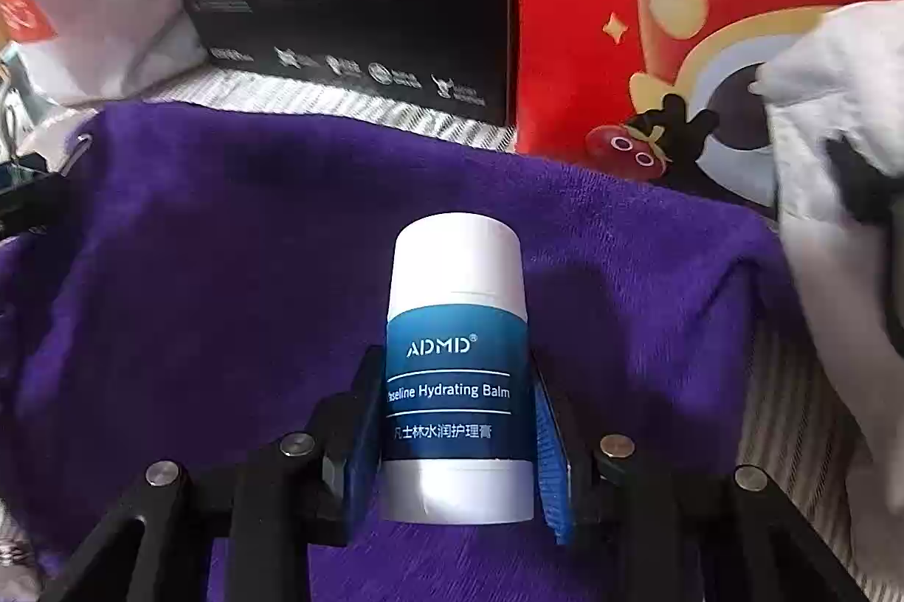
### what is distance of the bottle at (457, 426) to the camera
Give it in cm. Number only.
8.5

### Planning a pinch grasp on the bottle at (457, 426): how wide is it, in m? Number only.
0.032

